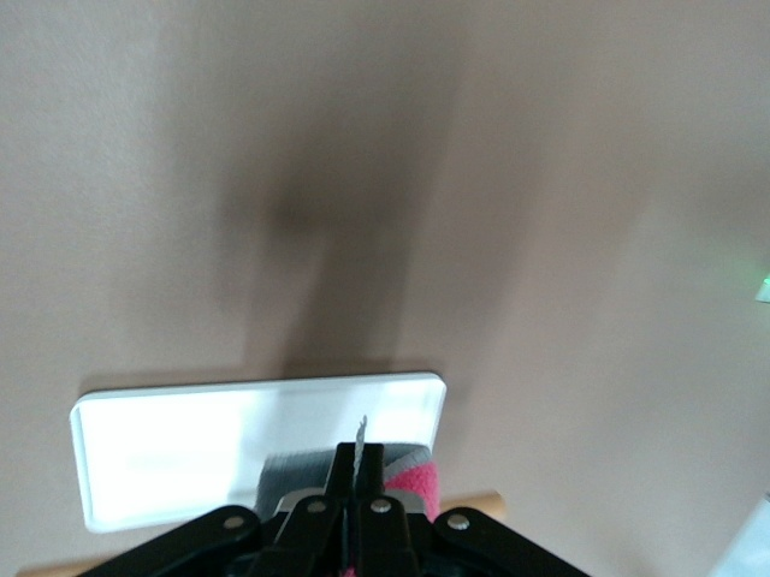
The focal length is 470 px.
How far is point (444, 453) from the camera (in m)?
0.391
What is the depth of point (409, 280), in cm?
30.8
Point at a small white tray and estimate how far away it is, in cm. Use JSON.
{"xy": [164, 453], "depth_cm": 30.0}
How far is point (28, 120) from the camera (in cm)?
20.7
